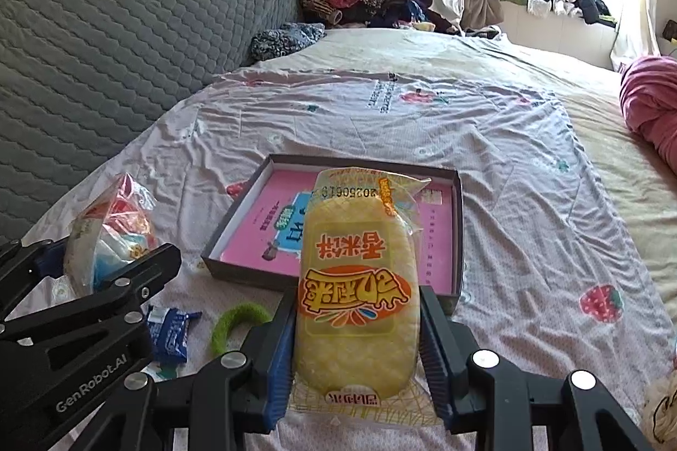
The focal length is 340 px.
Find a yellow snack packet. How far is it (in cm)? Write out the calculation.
Position in the image: (355, 292)
Opposite edges: (298, 290), (418, 298)
Apparent span = sqrt((418 - 298)**2 + (298 - 290)**2) = 120 px
Real span ~ 3.7 cm
Depth = focal length * real span / apparent span = 340 * 3.7 / 120 = 10.5 cm
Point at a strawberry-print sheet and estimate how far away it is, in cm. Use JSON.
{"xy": [527, 264], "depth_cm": 36.8}
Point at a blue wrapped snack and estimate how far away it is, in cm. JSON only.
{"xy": [173, 332], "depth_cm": 28.9}
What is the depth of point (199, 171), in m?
0.537
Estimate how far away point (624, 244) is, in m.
0.380
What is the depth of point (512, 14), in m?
2.027
